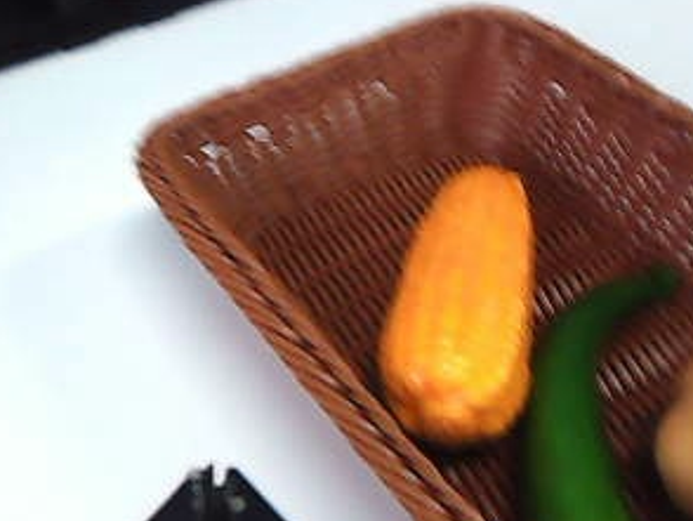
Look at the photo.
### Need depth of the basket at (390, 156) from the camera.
20 inches

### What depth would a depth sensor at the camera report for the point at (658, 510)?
14 inches

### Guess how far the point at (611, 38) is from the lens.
24 inches

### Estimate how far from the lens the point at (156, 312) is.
18 inches

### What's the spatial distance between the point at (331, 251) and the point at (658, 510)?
7 inches

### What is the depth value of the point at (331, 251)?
18 inches

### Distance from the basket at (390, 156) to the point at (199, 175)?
4 inches

